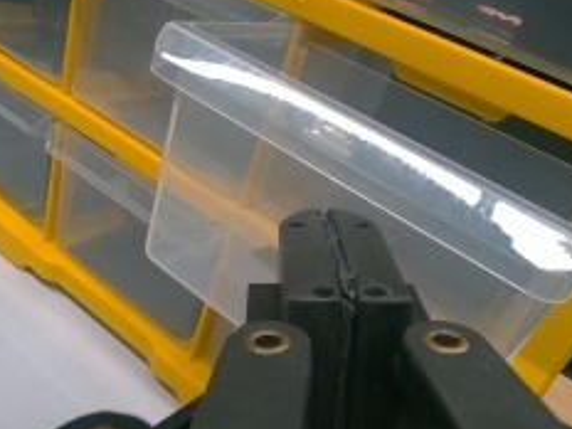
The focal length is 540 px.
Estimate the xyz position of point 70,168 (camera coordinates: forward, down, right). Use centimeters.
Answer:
(29.0, -2.5, -11.8)

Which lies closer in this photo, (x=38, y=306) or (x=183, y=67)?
(x=183, y=67)

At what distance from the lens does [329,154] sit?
0.099 m

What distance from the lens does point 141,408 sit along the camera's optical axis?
273mm

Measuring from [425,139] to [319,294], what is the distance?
4.48 inches

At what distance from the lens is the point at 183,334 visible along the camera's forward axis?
0.279m

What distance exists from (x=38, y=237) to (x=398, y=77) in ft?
0.787

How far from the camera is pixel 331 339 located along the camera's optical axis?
8.3 cm

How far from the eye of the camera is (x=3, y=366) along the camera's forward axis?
26.8cm

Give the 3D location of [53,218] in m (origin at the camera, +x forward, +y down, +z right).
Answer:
(0.311, 0.002, -0.137)

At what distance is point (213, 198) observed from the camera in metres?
0.165

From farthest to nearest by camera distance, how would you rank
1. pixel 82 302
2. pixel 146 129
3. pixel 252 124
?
pixel 82 302
pixel 146 129
pixel 252 124

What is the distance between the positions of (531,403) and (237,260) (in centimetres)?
11.4

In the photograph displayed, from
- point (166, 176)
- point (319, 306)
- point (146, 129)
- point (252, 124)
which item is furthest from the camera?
point (146, 129)

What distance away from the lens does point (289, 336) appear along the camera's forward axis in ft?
0.242

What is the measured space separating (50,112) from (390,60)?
0.189 meters

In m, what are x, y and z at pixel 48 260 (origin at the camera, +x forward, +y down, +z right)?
(0.310, 0.027, -0.139)

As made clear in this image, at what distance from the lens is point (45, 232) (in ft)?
1.036

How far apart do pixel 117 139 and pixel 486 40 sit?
0.572 ft

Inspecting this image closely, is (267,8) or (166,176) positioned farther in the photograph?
(267,8)

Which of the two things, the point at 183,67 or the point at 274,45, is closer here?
the point at 183,67

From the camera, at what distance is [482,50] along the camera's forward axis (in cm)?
17.2

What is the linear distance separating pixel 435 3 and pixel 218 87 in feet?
0.278
